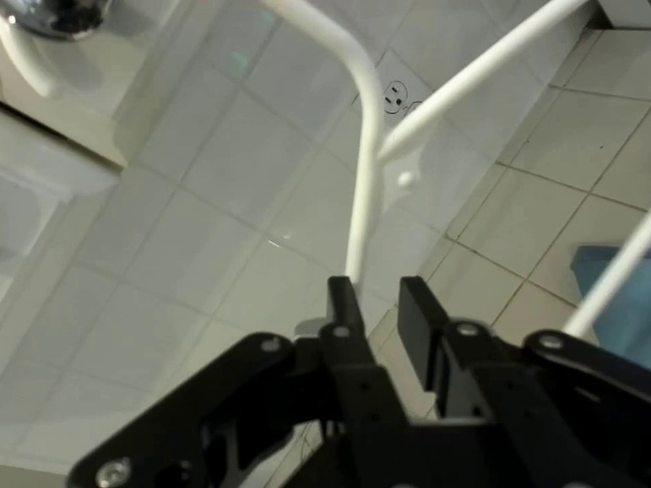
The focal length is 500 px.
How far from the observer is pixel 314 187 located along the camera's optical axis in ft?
1.75

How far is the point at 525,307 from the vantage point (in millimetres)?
541

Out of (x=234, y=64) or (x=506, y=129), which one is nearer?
(x=234, y=64)

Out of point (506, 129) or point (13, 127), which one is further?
point (506, 129)

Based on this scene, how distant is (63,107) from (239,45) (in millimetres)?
325

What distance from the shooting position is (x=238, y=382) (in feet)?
0.34

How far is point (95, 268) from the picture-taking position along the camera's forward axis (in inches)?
17.71

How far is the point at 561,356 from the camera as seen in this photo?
0.12 m

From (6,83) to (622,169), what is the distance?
1.843ft

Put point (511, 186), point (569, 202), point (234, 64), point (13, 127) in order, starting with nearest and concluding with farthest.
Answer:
point (13, 127) < point (234, 64) < point (569, 202) < point (511, 186)

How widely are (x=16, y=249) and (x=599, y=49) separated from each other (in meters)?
0.67

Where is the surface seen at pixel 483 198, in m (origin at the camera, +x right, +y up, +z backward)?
(0.195, 0.057, -0.637)

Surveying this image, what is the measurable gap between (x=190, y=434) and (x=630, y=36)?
68.0 cm

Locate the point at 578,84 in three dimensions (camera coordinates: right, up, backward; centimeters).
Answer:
(29.7, 18.8, -61.3)

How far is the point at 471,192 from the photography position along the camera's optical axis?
65.2cm

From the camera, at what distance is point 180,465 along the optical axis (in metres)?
0.08

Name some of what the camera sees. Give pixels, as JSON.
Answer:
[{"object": "knob", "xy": [51, 13]}, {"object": "hanger", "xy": [369, 135]}]

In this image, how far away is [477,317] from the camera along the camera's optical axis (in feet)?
1.89
